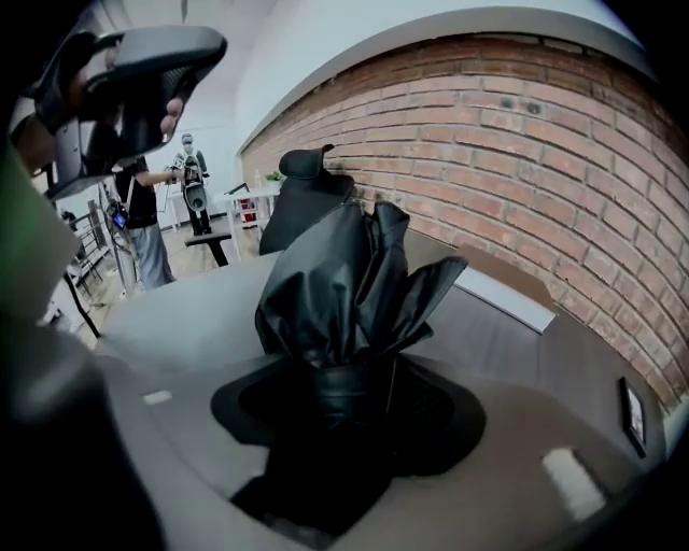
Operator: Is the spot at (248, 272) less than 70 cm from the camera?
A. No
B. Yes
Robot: B
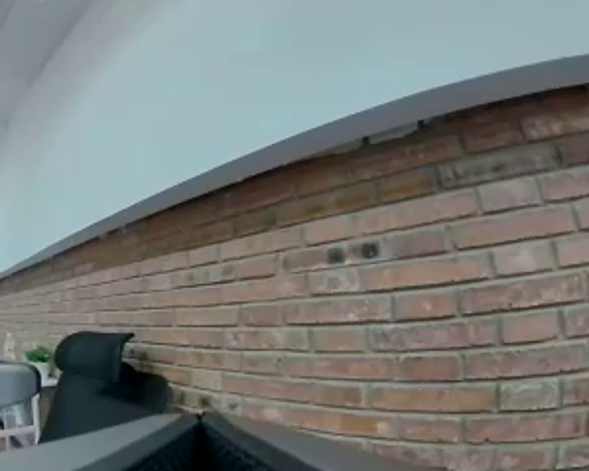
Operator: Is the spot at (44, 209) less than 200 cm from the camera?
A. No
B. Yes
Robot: B
